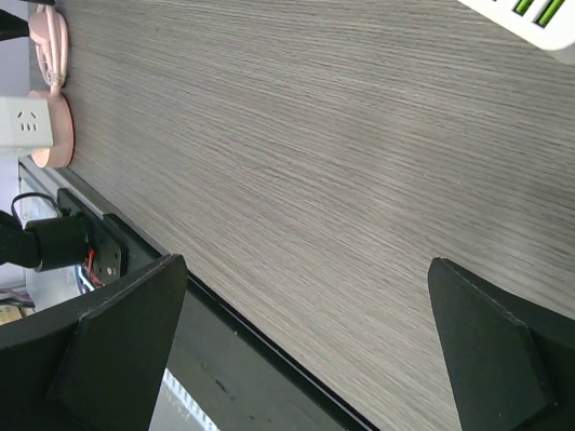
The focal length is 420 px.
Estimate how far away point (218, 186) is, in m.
0.346
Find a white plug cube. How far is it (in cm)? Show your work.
Position in the image: (12, 126)
Opposite edges: (12, 97), (12, 156)
Apparent size = 156 − 97 = 59 px
Real size ≈ 7.1 cm
Depth = focal length × real size / apparent size = 420 × 7.1 / 59 = 50.5 cm
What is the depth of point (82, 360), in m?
0.084
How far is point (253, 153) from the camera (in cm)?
31.1
